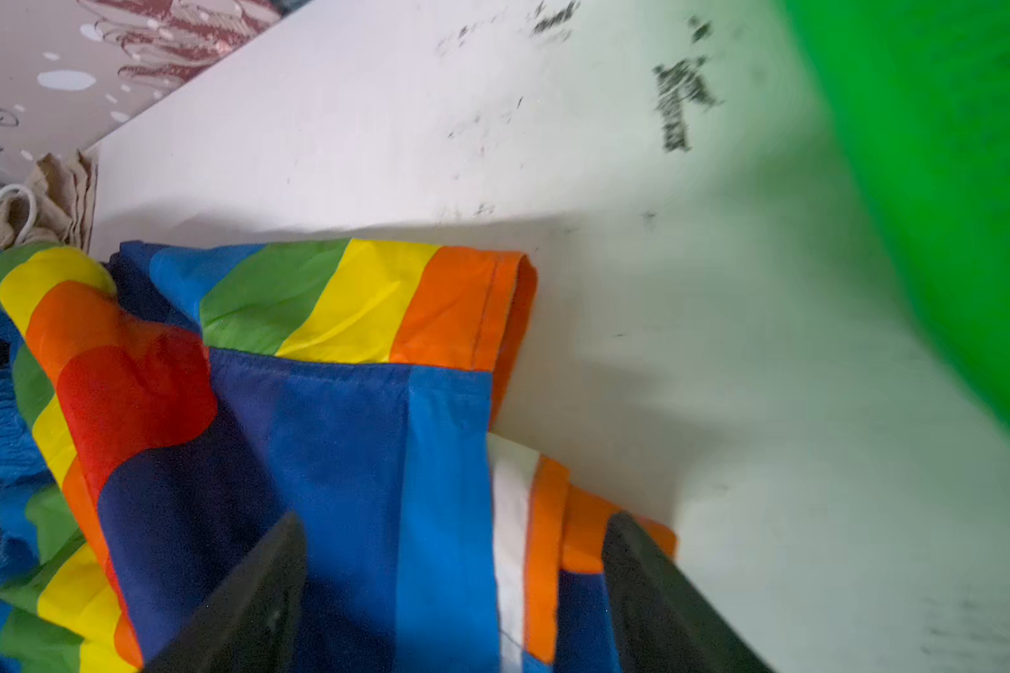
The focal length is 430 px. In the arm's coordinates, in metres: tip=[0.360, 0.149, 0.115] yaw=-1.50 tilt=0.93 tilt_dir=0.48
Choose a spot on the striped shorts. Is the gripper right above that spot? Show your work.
Striped shorts: pixel (309, 407)
Spot straight below the gripper: (538, 507)
Gap right in the picture ≈ -0.102 m
Gap up in the picture ≈ 0.036 m
Picture right, in the arm's axes = (cos(yaw), sin(yaw)) = (cos(-1.50), sin(-1.50)) = (0.071, -0.997)
Picture up, in the arm's axes = (-sin(yaw), cos(yaw)) = (0.997, 0.071)
Move = gap right * picture right + gap up * picture up = -0.102 * (0.071, -0.997) + 0.036 * (0.997, 0.071) = (0.029, 0.104) m
Target = tip + move = (0.360, 0.149) + (0.029, 0.104) = (0.389, 0.253) m
Distance to move = sqrt(0.029^2 + 0.104^2) = 0.108 m
Lined up (within 0.02 m)? 0.108 >= 0.02, so no
